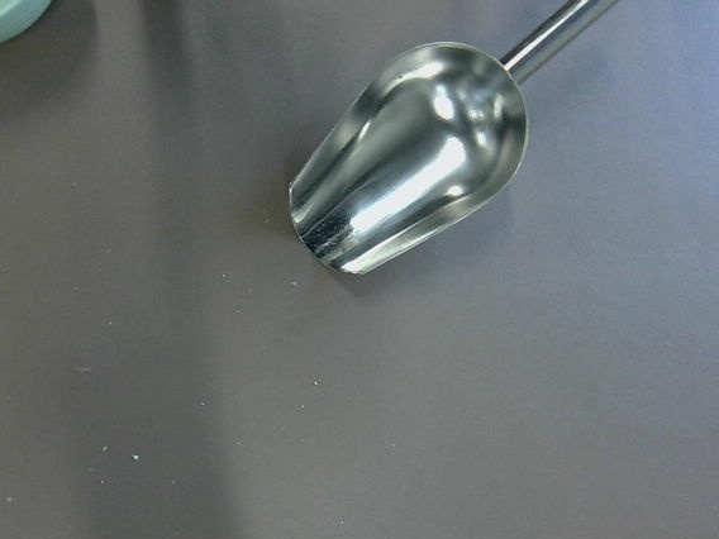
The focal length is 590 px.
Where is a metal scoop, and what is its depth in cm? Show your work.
Position in the image: (431, 142)
Edges: (394, 59), (513, 172)
Apparent span = √((513 - 394)² + (172 - 59)²) = 164 px
Physical span ≈ 9.5 cm
Depth = focal length · physical span / apparent span = 590 · 9.5 / 164 = 34.2 cm
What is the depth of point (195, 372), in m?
0.36
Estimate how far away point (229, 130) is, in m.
0.37
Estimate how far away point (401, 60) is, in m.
0.34
